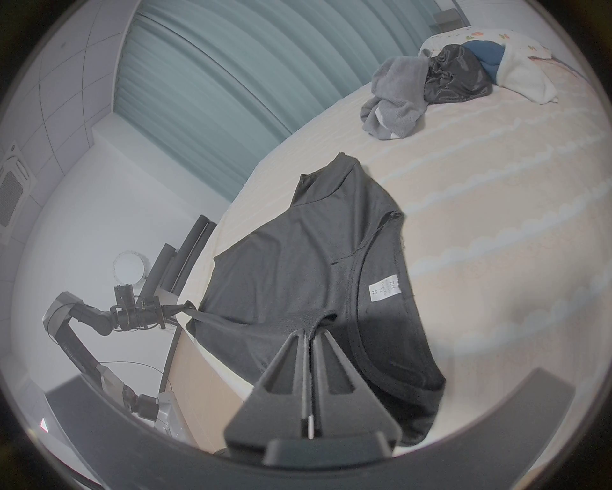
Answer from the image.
### In terms of distance to the camera, which is greater: pixel (182, 204) or pixel (382, 345)?
Pixel (182, 204), it's more distant.

### What's the distance to pixel (415, 124) from the camera position?
Somewhere near 22.2 cm.

### From where the camera stands, is pixel (388, 369) or pixel (435, 254) closer?
Pixel (388, 369) is closer.

